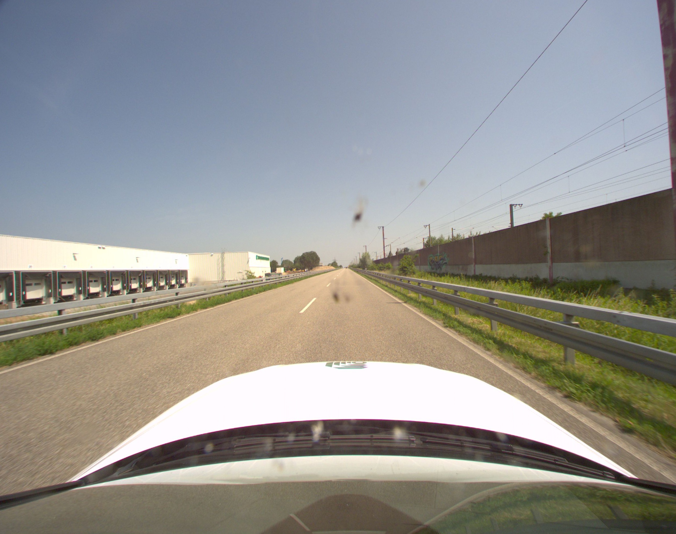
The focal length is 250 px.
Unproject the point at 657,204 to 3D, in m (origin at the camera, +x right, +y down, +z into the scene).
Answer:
(10.23, -1.96, 8.23)

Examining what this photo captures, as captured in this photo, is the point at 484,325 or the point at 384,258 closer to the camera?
the point at 484,325

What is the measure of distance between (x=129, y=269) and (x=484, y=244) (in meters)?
58.3

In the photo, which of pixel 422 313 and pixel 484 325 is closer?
pixel 484 325

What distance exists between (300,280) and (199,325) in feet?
77.7

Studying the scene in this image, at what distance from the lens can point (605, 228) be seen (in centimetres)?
988

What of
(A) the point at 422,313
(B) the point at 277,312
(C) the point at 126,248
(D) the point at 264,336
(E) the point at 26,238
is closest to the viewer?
(D) the point at 264,336

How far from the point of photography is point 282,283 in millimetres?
23299

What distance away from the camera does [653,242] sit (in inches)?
331

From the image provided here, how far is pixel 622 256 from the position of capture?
30.6ft

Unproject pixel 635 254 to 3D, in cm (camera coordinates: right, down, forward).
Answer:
(1032, -40, 891)

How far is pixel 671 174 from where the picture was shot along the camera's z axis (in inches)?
307

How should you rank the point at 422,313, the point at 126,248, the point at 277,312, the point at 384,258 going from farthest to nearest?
the point at 384,258 → the point at 126,248 → the point at 277,312 → the point at 422,313

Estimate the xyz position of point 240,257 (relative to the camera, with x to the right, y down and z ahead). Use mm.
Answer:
(-27453, -2177, 68070)

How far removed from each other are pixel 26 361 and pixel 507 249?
1991 centimetres

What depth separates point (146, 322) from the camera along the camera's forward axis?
7.46m

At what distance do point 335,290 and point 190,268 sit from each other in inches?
2533

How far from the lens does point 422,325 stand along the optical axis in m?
6.58

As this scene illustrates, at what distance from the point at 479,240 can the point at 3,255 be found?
50518mm

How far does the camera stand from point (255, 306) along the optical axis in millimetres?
10495

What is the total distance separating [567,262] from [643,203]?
3608 mm

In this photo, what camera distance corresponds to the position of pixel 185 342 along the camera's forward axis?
213 inches

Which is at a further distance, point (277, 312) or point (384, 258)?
point (384, 258)
